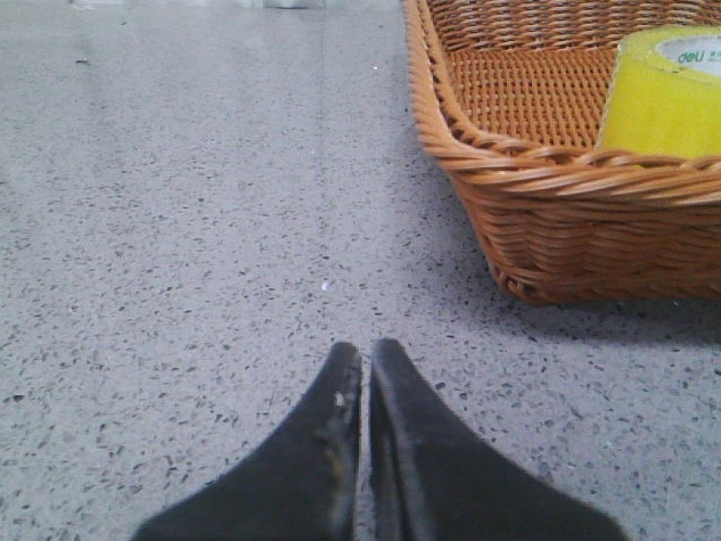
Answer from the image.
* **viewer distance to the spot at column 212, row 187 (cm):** 27.7
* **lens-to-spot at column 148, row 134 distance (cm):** 32.9
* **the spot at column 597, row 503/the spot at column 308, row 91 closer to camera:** spot at column 597, row 503
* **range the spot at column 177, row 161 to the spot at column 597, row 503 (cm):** 25.1
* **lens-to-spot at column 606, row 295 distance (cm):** 19.6
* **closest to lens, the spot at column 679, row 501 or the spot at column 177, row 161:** spot at column 679, row 501
